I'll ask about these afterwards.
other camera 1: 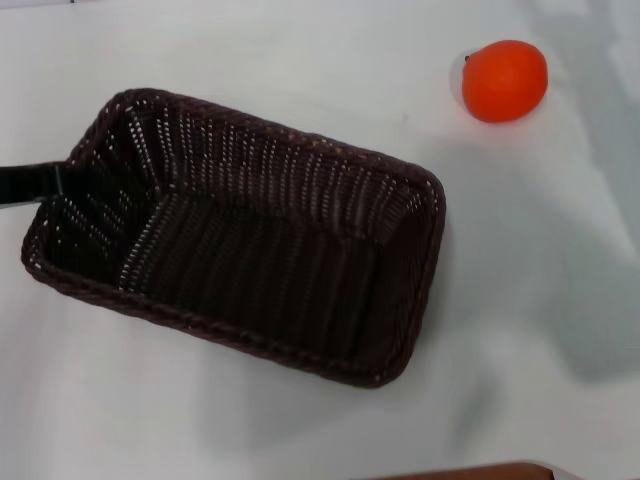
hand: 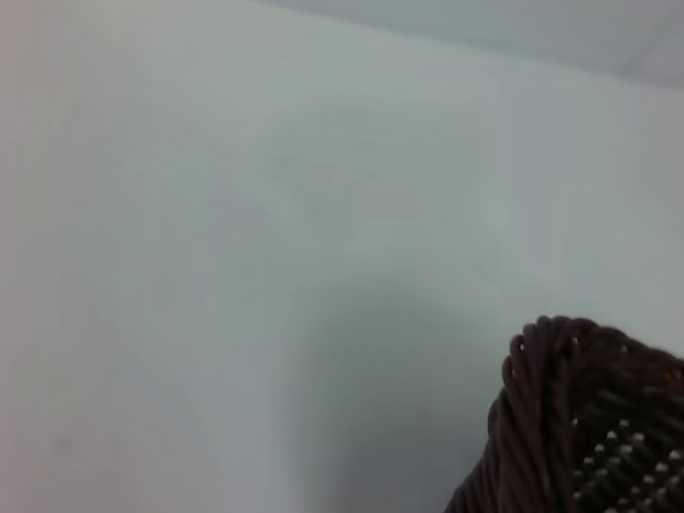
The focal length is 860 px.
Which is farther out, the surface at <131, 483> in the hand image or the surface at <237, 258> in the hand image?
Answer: surface at <237, 258> in the hand image
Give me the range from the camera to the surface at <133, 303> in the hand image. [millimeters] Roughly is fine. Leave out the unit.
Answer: 314
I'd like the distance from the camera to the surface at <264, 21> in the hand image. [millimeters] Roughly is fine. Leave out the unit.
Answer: 430
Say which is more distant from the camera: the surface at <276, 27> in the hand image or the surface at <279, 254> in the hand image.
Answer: surface at <276, 27> in the hand image
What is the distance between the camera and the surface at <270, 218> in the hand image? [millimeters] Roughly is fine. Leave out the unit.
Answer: 366
